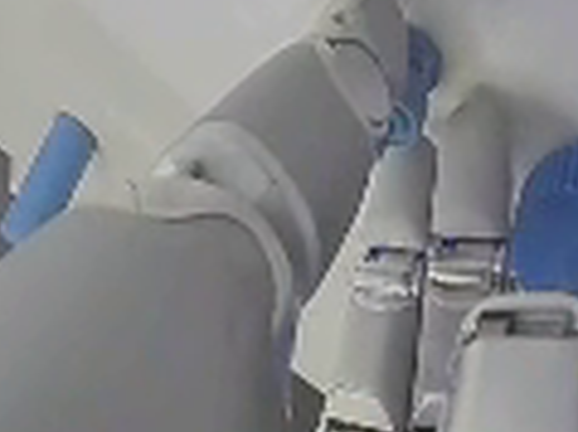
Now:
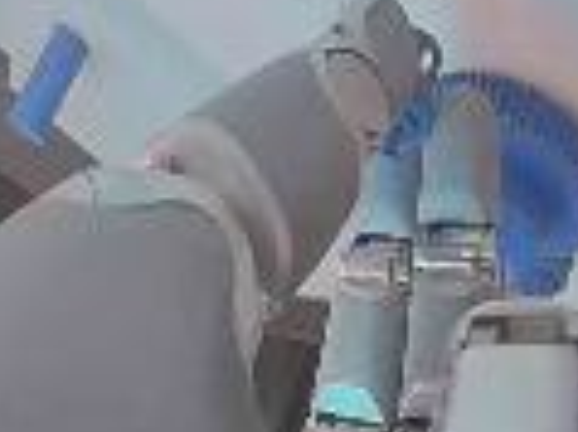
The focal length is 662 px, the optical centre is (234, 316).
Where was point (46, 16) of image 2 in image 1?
[45, 105]
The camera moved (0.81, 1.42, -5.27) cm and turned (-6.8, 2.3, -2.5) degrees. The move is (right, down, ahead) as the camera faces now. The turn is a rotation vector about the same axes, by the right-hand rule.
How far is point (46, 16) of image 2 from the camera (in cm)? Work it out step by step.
In image 1: (45, 105)
Lens distortion: too large to triangulate
Estimated depth ≈ 27.5 cm
